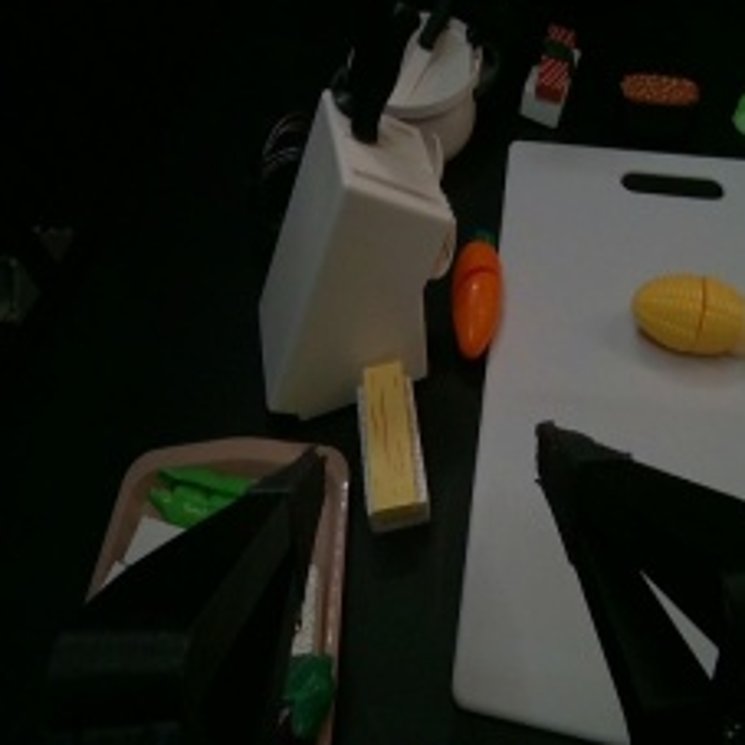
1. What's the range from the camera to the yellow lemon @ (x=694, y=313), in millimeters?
324 millimeters.
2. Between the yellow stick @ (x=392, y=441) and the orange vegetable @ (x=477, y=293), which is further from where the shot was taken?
The orange vegetable.
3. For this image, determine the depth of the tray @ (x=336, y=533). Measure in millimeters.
300 millimeters.
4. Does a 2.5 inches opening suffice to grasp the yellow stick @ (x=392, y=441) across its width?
Yep.
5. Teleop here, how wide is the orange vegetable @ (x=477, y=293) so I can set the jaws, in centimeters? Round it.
3 centimeters.
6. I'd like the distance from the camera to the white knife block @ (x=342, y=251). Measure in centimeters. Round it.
27 centimeters.
